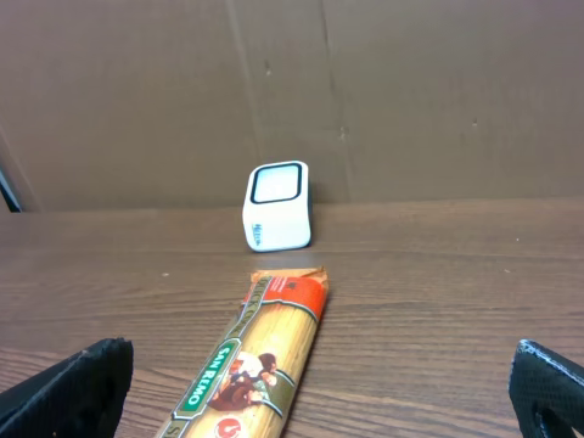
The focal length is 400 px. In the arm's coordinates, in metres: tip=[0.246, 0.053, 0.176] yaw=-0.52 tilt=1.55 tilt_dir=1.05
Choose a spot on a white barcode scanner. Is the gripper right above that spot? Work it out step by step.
White barcode scanner: pixel (276, 207)
Going straight down, the gripper lands: below the image
Offset right in the image ~ -0.078 m
Offset up in the image ~ 0.415 m
Image right, in the arm's axes = (cos(yaw), sin(yaw)) = (cos(-0.52), sin(-0.52)) = (0.868, -0.497)
Image up, in the arm's axes = (-sin(yaw), cos(yaw)) = (0.497, 0.868)
Move = offset right * image right + offset up * image up = -0.078 * (0.868, -0.497) + 0.415 * (0.497, 0.868) = (0.139, 0.399) m
New position = tip + move = (0.246, 0.053) + (0.139, 0.399) = (0.385, 0.452) m
Length of the move = sqrt(0.139**2 + 0.399**2) = 0.423 m
Lined up (within 0.02 m)? 0.423 >= 0.02, so no
